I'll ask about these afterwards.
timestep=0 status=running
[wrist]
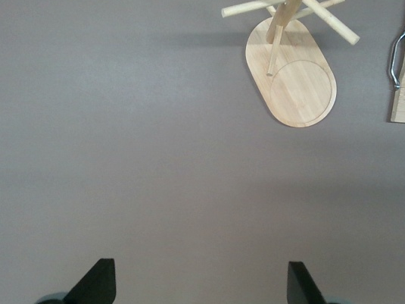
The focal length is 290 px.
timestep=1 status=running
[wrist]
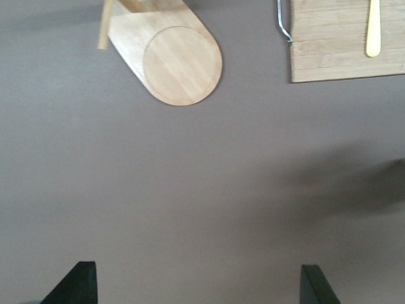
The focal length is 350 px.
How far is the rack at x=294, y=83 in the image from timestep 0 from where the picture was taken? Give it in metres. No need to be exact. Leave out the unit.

0.57

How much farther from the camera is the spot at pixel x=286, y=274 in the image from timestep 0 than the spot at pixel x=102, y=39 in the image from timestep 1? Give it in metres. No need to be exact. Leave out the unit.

0.21

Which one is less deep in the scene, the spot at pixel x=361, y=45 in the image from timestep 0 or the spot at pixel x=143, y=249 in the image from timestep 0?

spot at pixel x=361, y=45 in the image from timestep 0

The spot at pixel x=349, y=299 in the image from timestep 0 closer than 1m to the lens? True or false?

True

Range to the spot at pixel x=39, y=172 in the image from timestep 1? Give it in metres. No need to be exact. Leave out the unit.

0.62

